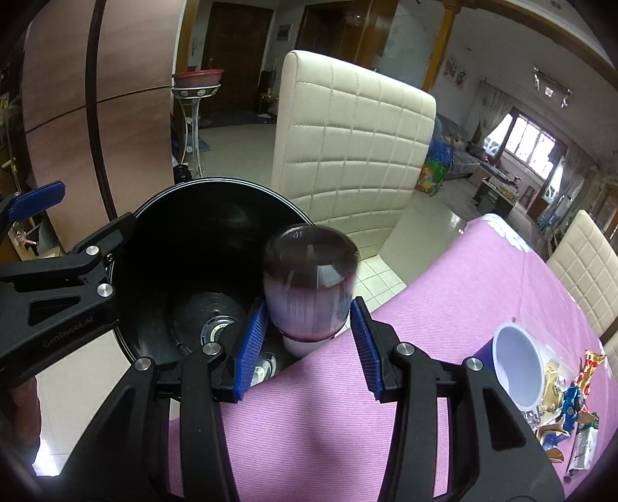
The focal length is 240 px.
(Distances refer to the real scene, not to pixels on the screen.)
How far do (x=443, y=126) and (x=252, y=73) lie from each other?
3.375 m

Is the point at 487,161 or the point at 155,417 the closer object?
the point at 155,417

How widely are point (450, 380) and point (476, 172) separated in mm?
4726

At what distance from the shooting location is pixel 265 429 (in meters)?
0.113

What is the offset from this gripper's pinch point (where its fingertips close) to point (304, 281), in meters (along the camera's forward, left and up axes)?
(-0.030, 0.003, 0.022)

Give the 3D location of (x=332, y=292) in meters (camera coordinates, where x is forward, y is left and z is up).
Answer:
(0.100, -0.010, -0.019)

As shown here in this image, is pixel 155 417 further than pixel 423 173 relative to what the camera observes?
No

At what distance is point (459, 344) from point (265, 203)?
245mm

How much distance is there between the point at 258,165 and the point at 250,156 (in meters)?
0.219

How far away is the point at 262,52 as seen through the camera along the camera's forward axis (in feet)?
9.435

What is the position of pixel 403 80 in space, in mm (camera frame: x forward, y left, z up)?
(2163, -1132, 1995)

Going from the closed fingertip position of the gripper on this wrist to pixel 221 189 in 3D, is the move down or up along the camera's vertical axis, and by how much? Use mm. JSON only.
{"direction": "up", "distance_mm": 96}

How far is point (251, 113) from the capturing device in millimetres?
3352

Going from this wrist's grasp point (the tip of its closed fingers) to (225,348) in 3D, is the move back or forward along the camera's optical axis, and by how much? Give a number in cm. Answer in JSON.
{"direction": "back", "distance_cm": 5.2}

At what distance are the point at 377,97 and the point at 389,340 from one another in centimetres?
42.7

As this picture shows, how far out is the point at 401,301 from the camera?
0.218 m

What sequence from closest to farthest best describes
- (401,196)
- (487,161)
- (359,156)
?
(359,156) < (401,196) < (487,161)

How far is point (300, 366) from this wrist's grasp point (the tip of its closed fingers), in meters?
0.056

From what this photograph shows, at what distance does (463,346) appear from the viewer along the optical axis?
18.3cm

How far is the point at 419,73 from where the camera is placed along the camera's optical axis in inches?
84.80

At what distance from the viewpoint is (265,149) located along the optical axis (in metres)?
2.386

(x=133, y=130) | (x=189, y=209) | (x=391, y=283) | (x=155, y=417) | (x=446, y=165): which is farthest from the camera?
(x=446, y=165)

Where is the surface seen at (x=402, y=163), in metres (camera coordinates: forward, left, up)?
(0.486, -0.211, 0.191)

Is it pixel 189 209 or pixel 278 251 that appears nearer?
pixel 278 251

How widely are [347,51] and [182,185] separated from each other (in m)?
2.653

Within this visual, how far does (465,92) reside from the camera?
10.789ft

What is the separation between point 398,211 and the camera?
0.597 m
